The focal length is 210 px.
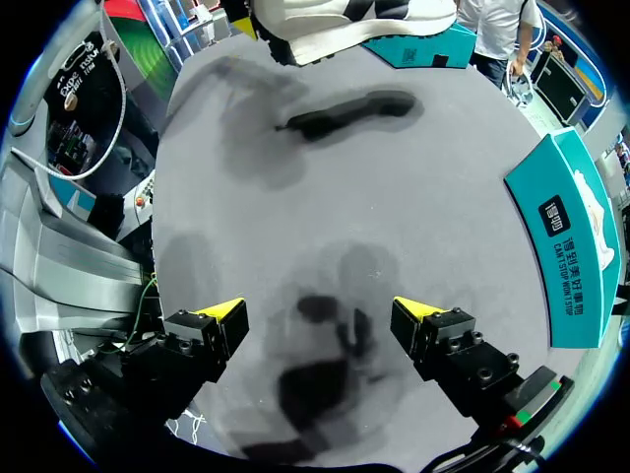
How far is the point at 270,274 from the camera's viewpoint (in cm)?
25.2

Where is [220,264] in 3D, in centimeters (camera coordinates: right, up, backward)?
(-13.8, -5.2, -26.2)

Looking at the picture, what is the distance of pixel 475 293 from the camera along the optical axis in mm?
217

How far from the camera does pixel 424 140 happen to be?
300mm

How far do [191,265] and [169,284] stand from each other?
56 millimetres

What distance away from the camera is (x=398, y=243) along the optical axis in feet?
0.823

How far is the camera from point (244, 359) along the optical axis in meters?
0.218

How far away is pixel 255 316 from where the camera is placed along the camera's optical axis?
236 mm

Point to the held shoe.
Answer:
[345,20]

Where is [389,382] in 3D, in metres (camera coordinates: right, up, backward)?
(0.086, -0.192, -0.194)

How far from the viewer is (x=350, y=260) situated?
0.250 m

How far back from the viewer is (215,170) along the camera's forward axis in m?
0.315

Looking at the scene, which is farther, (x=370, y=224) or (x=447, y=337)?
(x=370, y=224)

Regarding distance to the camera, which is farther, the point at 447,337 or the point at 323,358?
the point at 323,358

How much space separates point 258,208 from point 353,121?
8.45 inches

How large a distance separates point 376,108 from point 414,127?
0.257ft

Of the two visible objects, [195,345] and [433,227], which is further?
[433,227]

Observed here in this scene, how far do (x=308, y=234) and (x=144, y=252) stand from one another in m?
0.646
